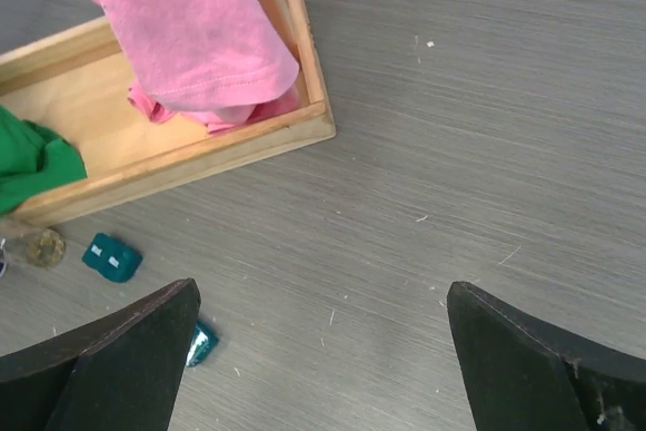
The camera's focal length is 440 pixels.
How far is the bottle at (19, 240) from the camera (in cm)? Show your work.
Physical size ≈ 4.7 cm
Endpoints: (17, 264), (22, 223)
Size in the image = sqrt((22 - 17)^2 + (264 - 223)^2) = 41 px
Distance = focal length * physical size / size in the image = 440 * 4.7 / 41 = 50.4 cm
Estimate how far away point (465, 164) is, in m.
0.456
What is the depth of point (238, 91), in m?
0.253
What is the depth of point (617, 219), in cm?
41.1
